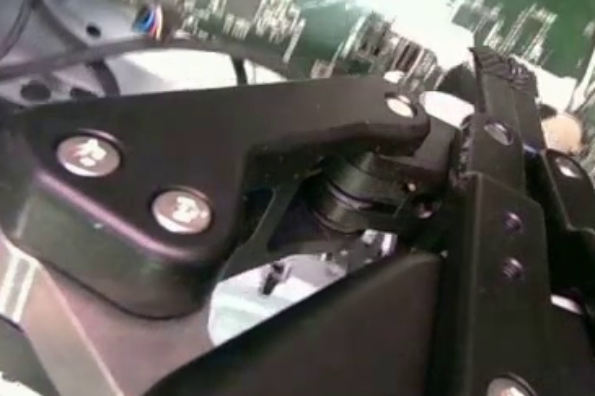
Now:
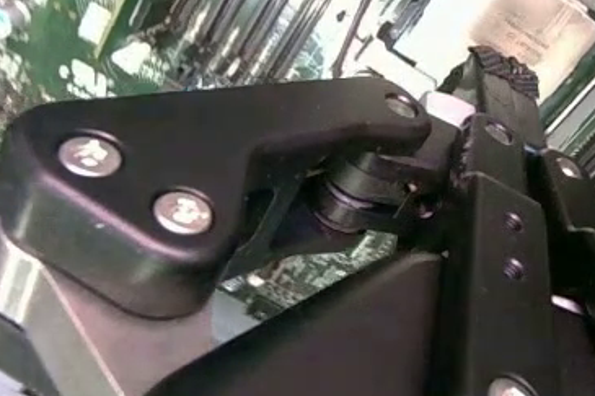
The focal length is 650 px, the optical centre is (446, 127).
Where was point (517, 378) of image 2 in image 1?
on the gripper
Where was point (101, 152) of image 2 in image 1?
on the gripper
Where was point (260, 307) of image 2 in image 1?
hidden
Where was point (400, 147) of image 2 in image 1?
on the gripper
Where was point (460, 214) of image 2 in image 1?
on the gripper
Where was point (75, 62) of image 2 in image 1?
out of view
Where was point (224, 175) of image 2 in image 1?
on the gripper
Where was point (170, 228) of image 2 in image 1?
on the gripper
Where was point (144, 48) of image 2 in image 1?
out of view
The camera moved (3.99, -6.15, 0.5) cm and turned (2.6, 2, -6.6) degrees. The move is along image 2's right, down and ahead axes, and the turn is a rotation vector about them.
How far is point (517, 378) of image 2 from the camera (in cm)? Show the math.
In image 1: it moves with the camera, so can't triangulate
Depth by eye ≈ 6.6 cm
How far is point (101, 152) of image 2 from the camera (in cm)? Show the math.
In image 1: it moves with the camera, so can't triangulate
Depth by eye ≈ 7.0 cm
